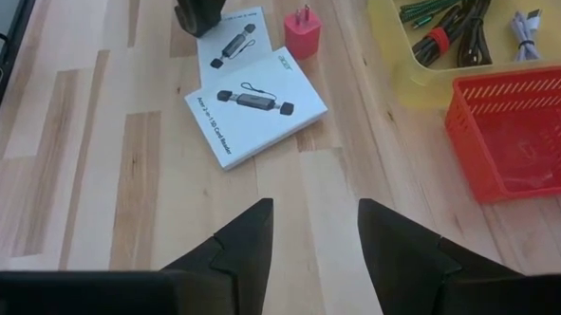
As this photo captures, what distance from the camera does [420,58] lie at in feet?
1.070

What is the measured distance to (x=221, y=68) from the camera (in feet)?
1.103

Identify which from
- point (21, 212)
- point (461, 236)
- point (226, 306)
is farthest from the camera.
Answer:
point (21, 212)

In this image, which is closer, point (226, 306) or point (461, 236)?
point (226, 306)

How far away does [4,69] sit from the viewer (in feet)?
1.195

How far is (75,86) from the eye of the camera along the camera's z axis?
35.5cm

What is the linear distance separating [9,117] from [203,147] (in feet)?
0.725

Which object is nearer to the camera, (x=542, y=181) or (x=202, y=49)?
(x=542, y=181)

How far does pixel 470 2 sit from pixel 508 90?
0.144 metres

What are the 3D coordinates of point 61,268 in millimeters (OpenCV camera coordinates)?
(-188, 96, 267)

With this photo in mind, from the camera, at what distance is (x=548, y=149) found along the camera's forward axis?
0.296 metres

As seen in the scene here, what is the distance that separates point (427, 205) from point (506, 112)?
5.39 inches

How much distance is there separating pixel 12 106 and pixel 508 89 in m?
0.515

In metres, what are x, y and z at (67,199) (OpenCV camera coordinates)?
(-0.201, 0.040, 0.295)

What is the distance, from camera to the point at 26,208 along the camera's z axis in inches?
11.53

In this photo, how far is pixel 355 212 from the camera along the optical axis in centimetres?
27.9

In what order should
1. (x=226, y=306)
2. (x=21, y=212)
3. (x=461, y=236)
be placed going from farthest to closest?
(x=21, y=212) → (x=461, y=236) → (x=226, y=306)

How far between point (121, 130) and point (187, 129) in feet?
0.232

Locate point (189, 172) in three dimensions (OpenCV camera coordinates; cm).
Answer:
(-8.8, 1.4, 30.2)

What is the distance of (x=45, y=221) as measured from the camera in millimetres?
286

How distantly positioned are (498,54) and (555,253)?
22.3 cm

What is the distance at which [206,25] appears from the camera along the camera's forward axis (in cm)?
34.7

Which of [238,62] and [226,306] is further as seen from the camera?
[238,62]
